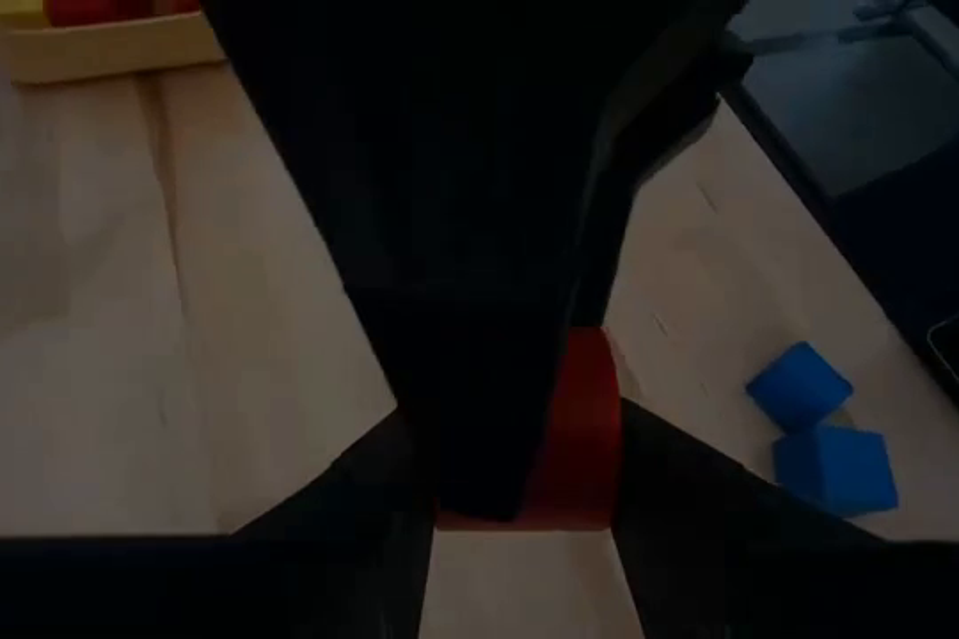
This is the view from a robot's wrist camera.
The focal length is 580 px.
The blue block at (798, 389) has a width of 3 cm.
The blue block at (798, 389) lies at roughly 25 cm from the camera.
